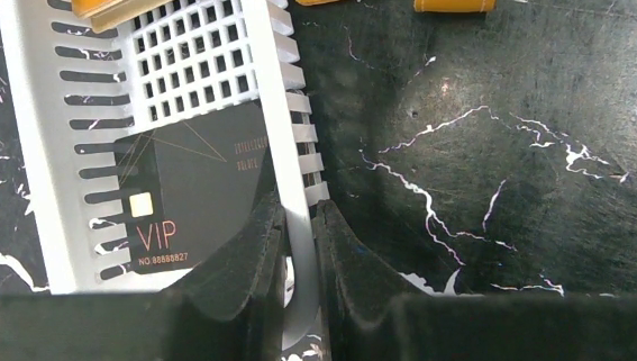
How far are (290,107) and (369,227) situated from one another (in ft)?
0.17

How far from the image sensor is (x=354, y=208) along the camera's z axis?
0.549 feet

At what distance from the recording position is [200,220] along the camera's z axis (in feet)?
0.61

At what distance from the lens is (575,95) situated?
137 mm

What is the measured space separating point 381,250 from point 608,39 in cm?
9.2

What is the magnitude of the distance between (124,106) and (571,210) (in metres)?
0.17

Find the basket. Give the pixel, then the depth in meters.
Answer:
(262, 11), 0.137 meters

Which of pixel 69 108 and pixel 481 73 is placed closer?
pixel 481 73

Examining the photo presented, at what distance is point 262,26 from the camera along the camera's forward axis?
13.7 cm

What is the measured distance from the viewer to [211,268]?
0.297ft

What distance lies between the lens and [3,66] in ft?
0.77

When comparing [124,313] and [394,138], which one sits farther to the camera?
[394,138]

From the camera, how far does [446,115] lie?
15.2 cm

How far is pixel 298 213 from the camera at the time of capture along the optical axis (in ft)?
0.44

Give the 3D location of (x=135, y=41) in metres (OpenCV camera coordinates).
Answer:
(-0.075, -0.057, 0.193)

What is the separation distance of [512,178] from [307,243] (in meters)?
0.07

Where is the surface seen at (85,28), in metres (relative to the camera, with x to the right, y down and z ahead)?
(-0.095, -0.062, 0.192)

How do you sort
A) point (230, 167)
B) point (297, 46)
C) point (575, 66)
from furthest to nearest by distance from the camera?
point (230, 167), point (297, 46), point (575, 66)
